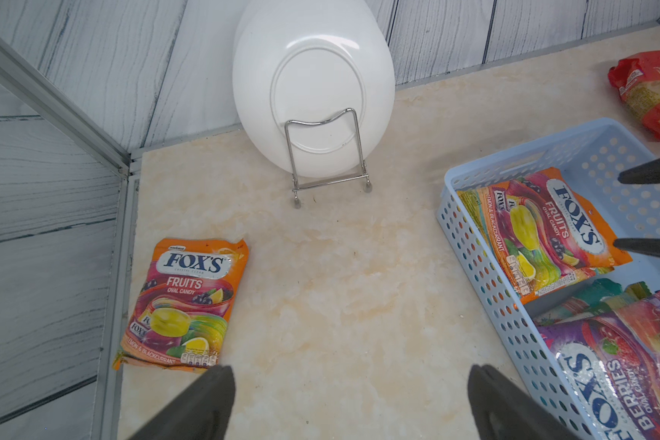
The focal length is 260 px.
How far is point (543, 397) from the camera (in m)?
0.259
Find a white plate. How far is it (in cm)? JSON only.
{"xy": [312, 63], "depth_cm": 27.8}
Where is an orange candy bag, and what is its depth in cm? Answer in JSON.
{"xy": [180, 317], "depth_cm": 30.9}
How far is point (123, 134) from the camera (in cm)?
44.8
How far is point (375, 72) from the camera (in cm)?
29.7
